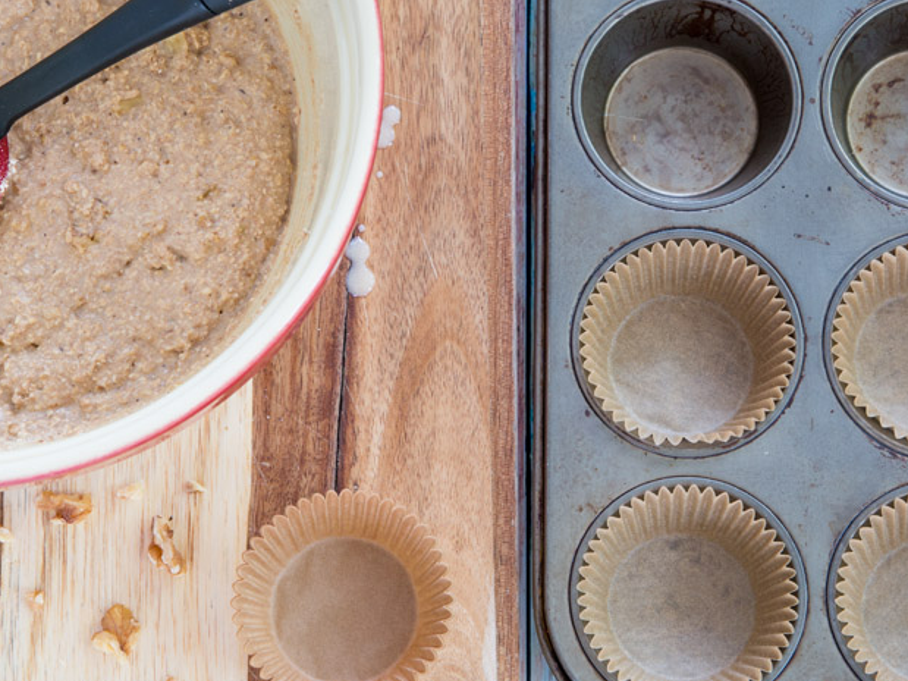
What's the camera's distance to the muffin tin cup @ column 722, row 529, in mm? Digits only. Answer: 433
